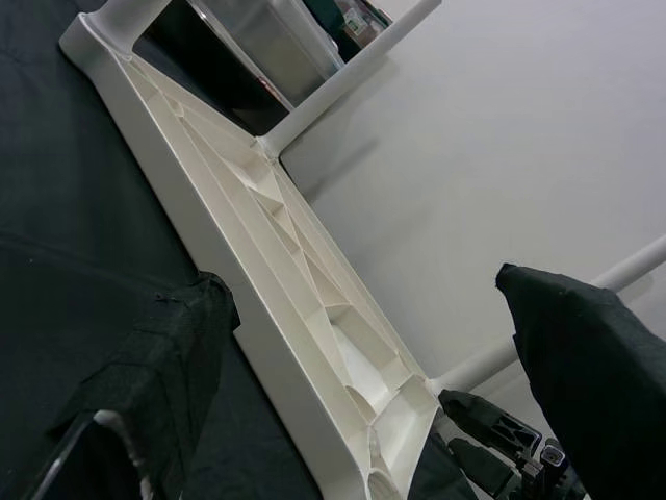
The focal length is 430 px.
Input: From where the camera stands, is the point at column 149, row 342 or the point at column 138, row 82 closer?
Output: The point at column 149, row 342
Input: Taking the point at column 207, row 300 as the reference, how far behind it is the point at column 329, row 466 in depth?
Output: 0.188 m
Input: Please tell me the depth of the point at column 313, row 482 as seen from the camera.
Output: 0.270 m
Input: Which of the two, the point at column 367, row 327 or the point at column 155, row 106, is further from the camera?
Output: The point at column 367, row 327
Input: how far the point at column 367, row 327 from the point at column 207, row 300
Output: 0.476 m
